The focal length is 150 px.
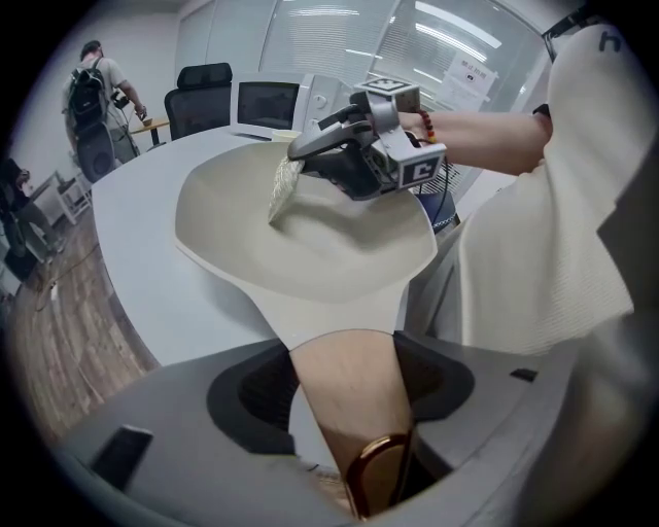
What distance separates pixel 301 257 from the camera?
0.198m

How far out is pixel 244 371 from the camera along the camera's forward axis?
0.055 metres

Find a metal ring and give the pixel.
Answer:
(376, 472)

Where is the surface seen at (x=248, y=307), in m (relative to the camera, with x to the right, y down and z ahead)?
(-0.101, 0.054, 0.152)

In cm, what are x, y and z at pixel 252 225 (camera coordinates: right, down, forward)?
(-12.4, -4.7, 20.1)

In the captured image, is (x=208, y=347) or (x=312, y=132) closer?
(x=208, y=347)

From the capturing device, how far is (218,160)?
15.2cm

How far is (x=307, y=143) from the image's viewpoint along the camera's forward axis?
15.7cm

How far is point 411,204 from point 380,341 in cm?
18.1

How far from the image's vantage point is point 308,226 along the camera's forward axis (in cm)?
23.8

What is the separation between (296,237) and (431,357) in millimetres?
206

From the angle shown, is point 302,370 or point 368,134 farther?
point 368,134

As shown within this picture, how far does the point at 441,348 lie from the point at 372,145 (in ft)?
0.616

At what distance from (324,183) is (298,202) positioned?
0.221 ft

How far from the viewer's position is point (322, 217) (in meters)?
0.261

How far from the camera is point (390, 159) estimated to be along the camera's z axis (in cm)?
13.6

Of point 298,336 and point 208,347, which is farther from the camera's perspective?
point 208,347

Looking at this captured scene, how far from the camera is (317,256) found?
20.8 cm
